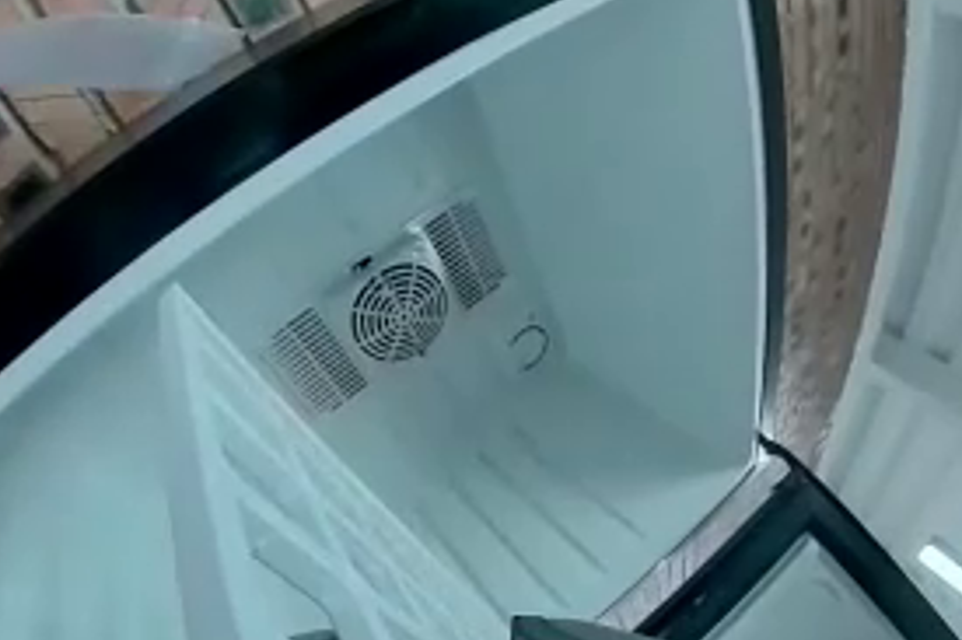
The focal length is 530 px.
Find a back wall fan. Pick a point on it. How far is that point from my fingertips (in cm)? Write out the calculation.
Where the fingertips would meet: at (469, 622), depth ≈ 11.0 cm
Back wall fan: at (400, 306), depth ≈ 40.2 cm
Ahead = object depth - fingertip depth = 40.2 - 11.0 = 29.2 cm
Right of the fingertips ≈ -3.3 cm
Down from the fingertips ≈ -11.1 cm
Straight-line distance = sqrt(ahead^2 + right^2 + down^2) = sqrt(29.2^2 + (-3.3)^2 + (-11.1)^2) = 31.4 cm
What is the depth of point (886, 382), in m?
1.989
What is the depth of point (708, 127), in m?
0.223
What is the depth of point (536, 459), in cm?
47.4
